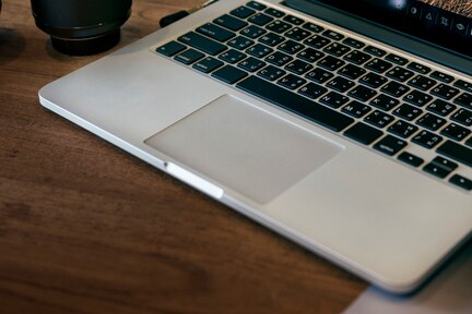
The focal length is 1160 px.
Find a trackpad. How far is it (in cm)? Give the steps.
Pixel: (244, 147)
Endpoints: (148, 139), (327, 160)
Span in pixels = √((327 - 148)² + (160 - 139)²) = 180 px
True span ≈ 12.1 cm
Depth = focal length × true span / span in pixels = 1160 × 12.1 / 180 = 78.0 cm
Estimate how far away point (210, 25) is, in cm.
87.9
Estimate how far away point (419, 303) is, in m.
0.694
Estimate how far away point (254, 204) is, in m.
0.727
